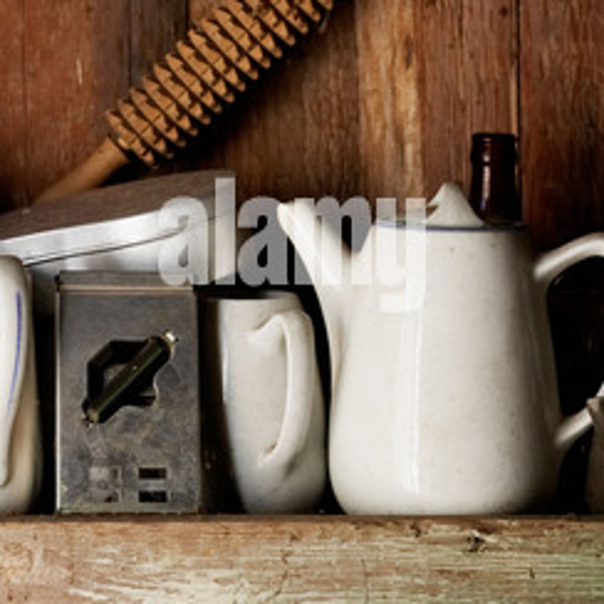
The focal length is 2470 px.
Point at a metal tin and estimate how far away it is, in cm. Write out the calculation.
Pixel: (129, 397)
Edges: (117, 273), (139, 511)
Size in pixels = √((139 − 117)² + (511 − 273)²) = 239 px
Actual size ≈ 15.3 cm
Depth = focal length × actual size ÷ size in pixels = 2470 × 15.3 ÷ 239 = 158.1 cm
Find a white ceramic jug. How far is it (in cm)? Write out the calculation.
Pixel: (446, 360)
Edges: (412, 221), (483, 513)
Size in pixels = √((483 − 412)² + (513 − 221)²) = 301 px
Actual size ≈ 19.2 cm
Depth = focal length × actual size ÷ size in pixels = 2470 × 19.2 ÷ 301 = 157.6 cm
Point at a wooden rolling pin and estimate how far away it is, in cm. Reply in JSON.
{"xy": [214, 68], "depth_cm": 176.2}
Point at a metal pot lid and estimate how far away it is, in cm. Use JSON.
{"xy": [102, 219], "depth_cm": 164.0}
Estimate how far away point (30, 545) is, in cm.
153.4
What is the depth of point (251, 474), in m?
1.61
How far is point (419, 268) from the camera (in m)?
1.58
